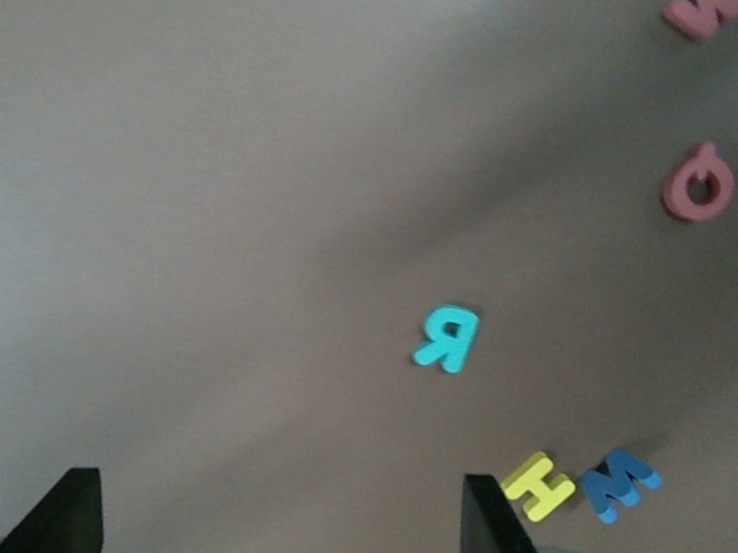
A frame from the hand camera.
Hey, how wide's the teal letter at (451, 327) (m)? 0.026 m
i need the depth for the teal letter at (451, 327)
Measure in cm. 32.9 cm
